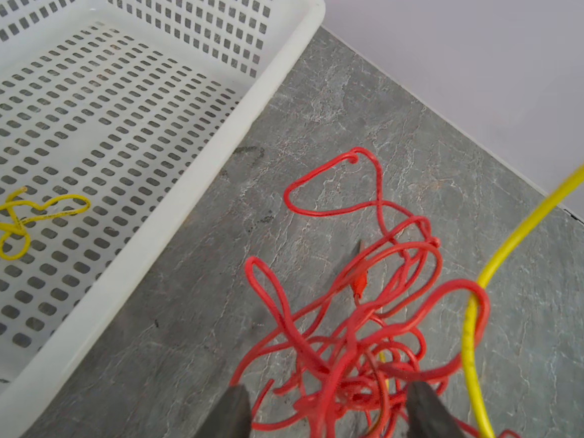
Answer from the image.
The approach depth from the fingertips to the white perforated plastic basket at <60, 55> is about 0.272 m.
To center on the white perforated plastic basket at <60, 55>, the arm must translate left.
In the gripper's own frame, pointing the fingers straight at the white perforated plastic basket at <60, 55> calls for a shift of 0.232 m left and 0.070 m up.
